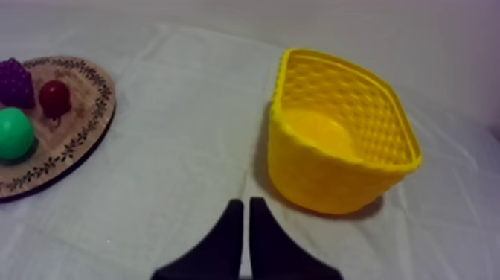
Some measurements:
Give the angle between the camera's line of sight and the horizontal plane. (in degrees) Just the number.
43
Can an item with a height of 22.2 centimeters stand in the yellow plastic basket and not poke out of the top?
nope
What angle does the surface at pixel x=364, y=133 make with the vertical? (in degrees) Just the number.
16
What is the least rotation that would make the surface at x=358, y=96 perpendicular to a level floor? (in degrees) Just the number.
8
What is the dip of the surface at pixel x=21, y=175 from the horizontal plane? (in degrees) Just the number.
7
